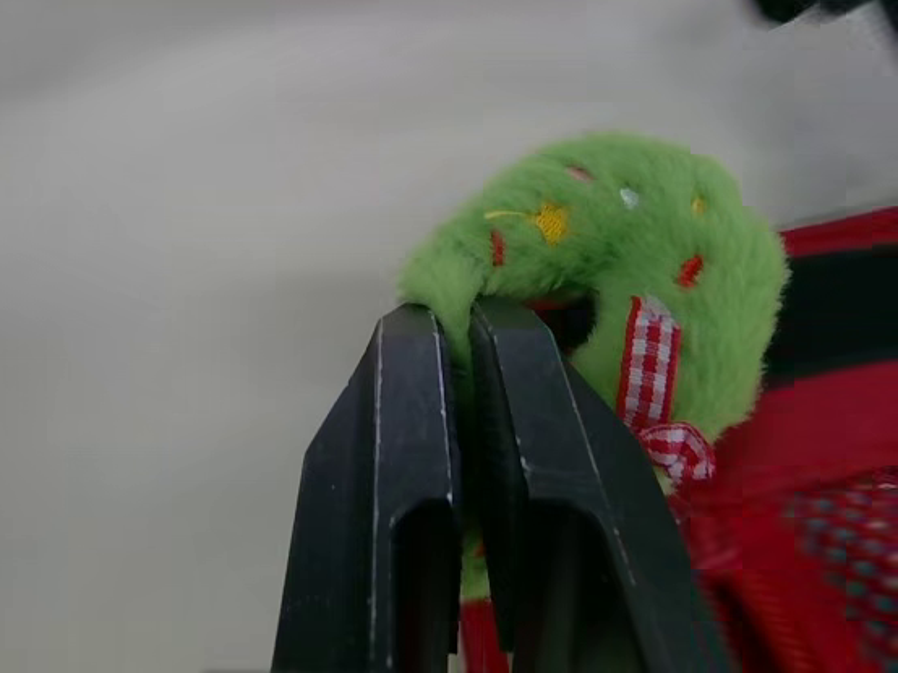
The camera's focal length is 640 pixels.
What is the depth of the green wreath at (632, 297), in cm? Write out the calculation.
True size ~ 5.1 cm
Edges: (457, 212), (764, 362)
Size in the image = sqrt((764 - 457)**2 + (362 - 212)**2) = 342 px
Depth = focal length * true size / size in the image = 640 * 5.1 / 342 = 9.5 cm
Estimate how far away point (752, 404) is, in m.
0.096
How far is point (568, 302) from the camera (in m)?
0.104
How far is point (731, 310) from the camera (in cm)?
9.1
